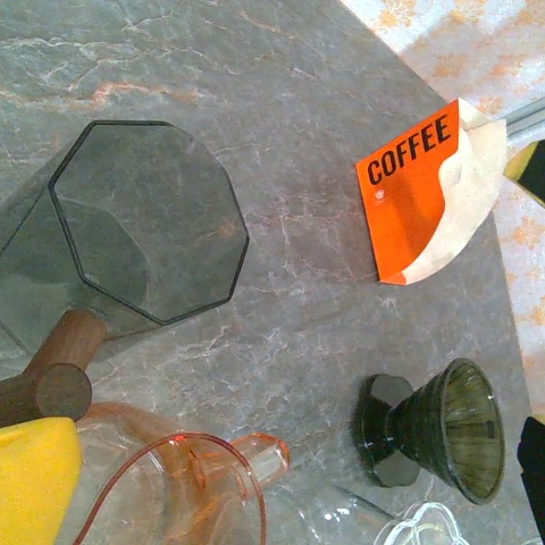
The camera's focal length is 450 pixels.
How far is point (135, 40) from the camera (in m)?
0.304
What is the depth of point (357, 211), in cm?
44.8
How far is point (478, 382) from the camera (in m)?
0.371
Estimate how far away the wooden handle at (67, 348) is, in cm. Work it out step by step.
Real size ≈ 1.6 cm
Opposite edges: (49, 336), (89, 363)
Apparent size = √((89 - 49)² + (363 - 336)²) = 48 px
Depth = focal length · real size / apparent size = 450 · 1.6 / 48 = 15.0 cm
